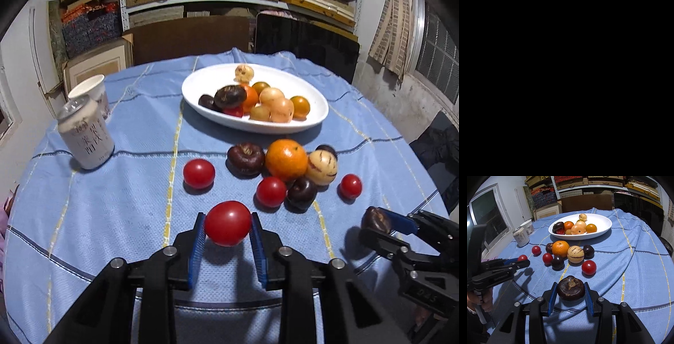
Q1. What is the depth value of the dark brown wrinkled fruit at column 570, row 287?
A1. 10.7 centimetres

Q2. In three-dimensional space, how far apart are the spot at pixel column 545, row 248 and the spot at pixel column 573, row 266?
A2. 10.5 centimetres

Q3. If I'm looking through this camera, how far away is the spot at pixel column 576, row 317?
A3. 11.2 centimetres

Q4. the spot at pixel column 593, row 297 vs the spot at pixel column 620, row 223, which is further away
A4. The spot at pixel column 620, row 223

Q5. Looking at this photo, what's the depth of the spot at pixel column 573, row 266?
A5. 18.7 centimetres

